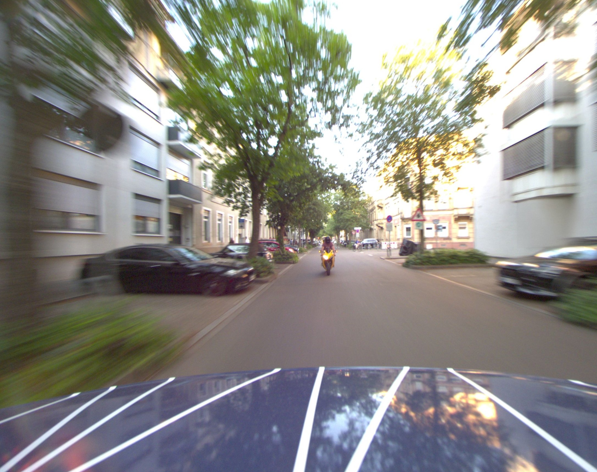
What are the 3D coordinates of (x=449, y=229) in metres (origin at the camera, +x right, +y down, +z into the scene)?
(19.61, -0.86, 30.57)

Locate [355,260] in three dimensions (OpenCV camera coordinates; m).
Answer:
(4.39, 1.88, 18.47)

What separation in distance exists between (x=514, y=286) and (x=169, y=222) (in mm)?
16697

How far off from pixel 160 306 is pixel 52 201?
5728 millimetres

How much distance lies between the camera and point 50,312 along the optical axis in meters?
6.33

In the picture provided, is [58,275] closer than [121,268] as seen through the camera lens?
No

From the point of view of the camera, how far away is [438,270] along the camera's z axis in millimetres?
11880

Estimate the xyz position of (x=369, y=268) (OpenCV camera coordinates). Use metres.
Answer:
(4.11, 1.84, 13.83)

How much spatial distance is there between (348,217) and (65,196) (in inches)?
1480

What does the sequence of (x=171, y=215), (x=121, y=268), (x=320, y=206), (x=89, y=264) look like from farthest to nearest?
(x=320, y=206)
(x=171, y=215)
(x=121, y=268)
(x=89, y=264)

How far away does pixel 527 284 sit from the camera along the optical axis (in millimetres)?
5224

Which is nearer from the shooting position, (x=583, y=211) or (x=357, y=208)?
(x=583, y=211)

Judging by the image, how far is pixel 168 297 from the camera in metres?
7.54

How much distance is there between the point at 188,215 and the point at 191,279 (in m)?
11.5

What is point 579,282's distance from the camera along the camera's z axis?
5026 mm

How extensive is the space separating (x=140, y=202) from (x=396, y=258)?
54.6 feet

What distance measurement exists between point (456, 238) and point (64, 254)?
1373 inches

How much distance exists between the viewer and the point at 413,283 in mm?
8800

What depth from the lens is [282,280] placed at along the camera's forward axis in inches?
411

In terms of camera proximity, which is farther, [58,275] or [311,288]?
[58,275]

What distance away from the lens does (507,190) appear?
45.9ft

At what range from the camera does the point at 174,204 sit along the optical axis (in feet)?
50.8

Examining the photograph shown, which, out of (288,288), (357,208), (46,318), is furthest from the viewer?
(357,208)
